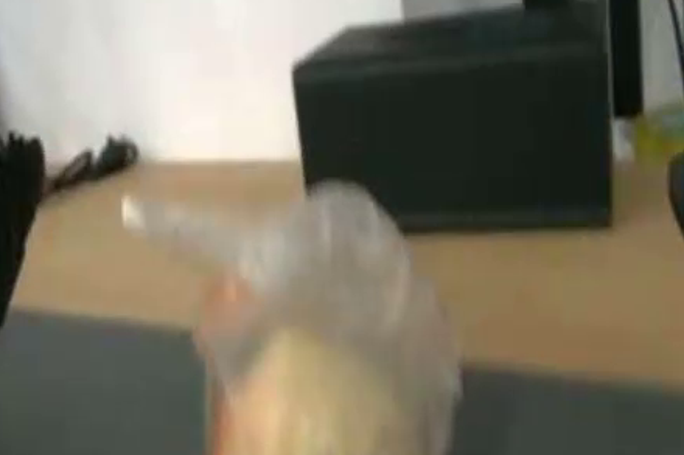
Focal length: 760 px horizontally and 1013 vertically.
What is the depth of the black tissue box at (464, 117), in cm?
48.1
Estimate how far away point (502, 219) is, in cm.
48.2
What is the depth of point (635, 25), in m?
1.203
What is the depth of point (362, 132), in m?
0.503
